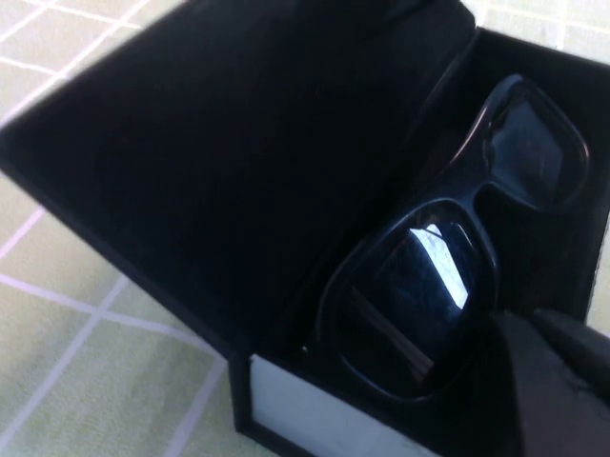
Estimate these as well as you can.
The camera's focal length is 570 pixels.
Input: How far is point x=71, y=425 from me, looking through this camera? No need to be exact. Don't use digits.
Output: fifteen centimetres
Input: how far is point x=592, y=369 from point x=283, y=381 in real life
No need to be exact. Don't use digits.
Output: six centimetres
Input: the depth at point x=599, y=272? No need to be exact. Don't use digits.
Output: nineteen centimetres
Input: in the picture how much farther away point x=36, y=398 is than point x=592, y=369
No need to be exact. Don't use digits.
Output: six centimetres
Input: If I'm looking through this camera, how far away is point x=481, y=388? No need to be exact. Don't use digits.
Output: eleven centimetres
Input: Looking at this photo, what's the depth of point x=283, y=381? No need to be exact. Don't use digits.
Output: twelve centimetres
